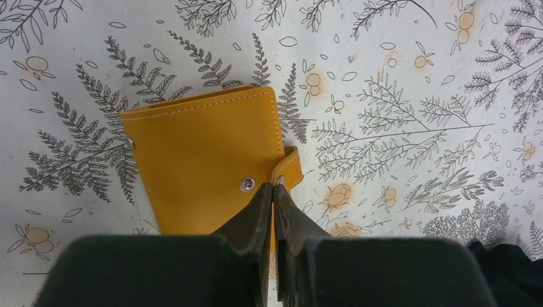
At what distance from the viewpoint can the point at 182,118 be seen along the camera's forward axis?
137mm

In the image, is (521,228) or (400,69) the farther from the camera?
(521,228)

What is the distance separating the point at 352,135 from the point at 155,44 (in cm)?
13.0

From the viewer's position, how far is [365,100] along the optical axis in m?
0.18

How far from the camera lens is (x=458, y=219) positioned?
0.799 ft

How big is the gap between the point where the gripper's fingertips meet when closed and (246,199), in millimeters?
19

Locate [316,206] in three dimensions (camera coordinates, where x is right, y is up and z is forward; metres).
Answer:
(0.030, -0.035, 0.196)

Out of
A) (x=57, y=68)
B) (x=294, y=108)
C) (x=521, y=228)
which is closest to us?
(x=57, y=68)

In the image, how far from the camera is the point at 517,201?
0.26m

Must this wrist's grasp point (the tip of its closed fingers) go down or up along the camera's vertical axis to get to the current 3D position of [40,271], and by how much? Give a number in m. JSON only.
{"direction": "down", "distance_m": 0.047}

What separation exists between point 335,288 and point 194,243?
0.057 feet

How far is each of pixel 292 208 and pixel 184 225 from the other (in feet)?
0.26

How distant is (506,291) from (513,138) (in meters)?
0.14

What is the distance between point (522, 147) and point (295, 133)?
214 mm

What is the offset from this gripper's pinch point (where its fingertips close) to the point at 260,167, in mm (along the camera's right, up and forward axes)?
(-7, 12, 7)

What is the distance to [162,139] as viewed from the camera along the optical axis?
0.454 ft

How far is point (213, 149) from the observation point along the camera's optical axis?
0.479 feet

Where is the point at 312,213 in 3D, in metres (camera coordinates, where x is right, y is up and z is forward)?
(0.027, -0.041, 0.197)

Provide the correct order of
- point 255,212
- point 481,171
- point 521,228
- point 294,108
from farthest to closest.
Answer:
point 521,228 > point 481,171 > point 294,108 > point 255,212

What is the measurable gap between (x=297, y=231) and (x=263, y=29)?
0.378ft

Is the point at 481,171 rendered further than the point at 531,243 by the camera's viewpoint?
No

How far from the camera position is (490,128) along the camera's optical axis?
0.22 meters

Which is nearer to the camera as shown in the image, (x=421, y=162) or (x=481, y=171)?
(x=421, y=162)

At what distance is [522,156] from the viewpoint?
24.3cm

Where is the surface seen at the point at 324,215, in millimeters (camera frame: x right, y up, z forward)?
(37, -43, 201)

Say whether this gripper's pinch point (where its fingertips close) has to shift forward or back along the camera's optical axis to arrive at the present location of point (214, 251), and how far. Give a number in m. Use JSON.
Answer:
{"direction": "back", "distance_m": 0.116}

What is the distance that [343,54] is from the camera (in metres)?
0.17
